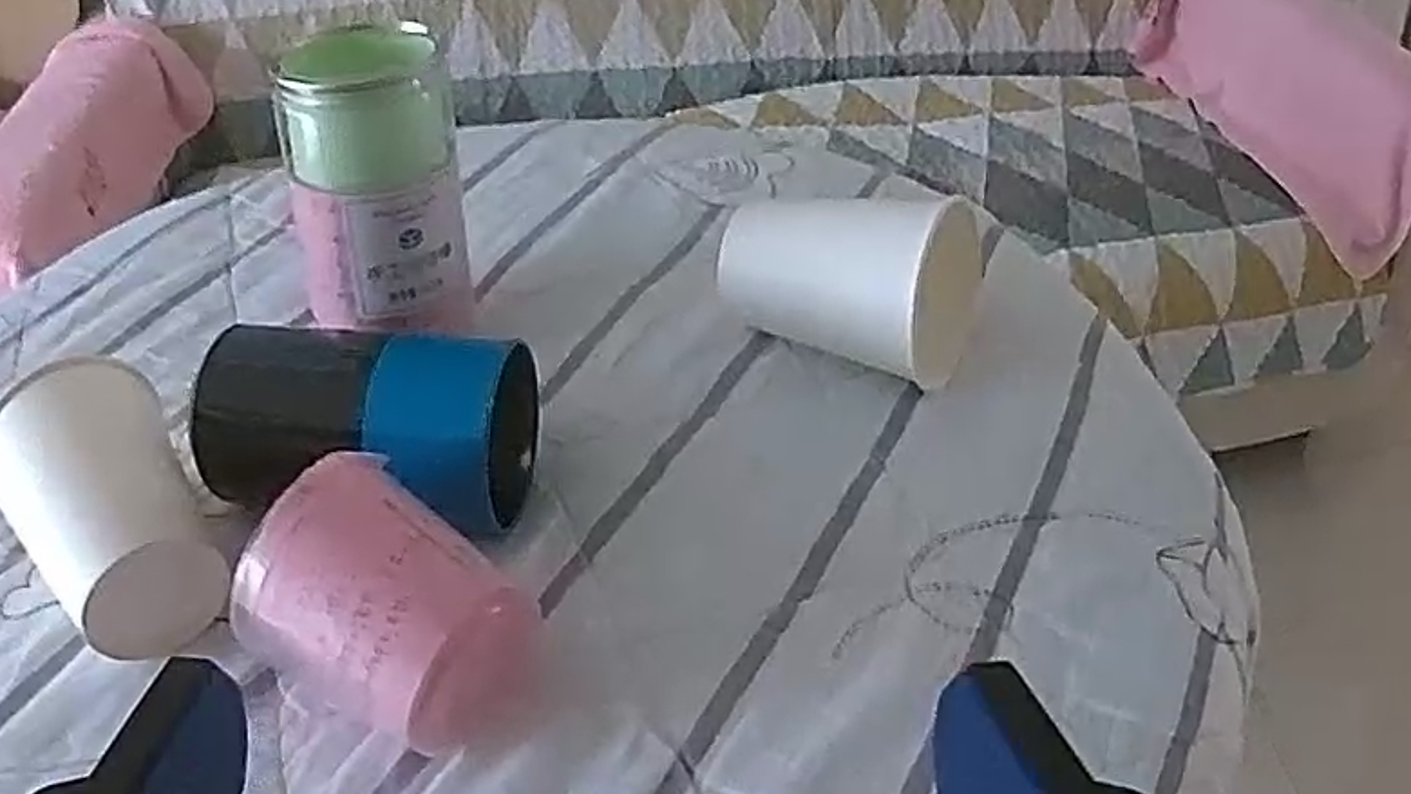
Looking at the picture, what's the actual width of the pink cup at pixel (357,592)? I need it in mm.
Close to 80 mm.
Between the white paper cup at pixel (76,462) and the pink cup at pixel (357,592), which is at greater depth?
The white paper cup.
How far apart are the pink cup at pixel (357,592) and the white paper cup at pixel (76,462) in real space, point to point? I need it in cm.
Roughly 11.5 cm.
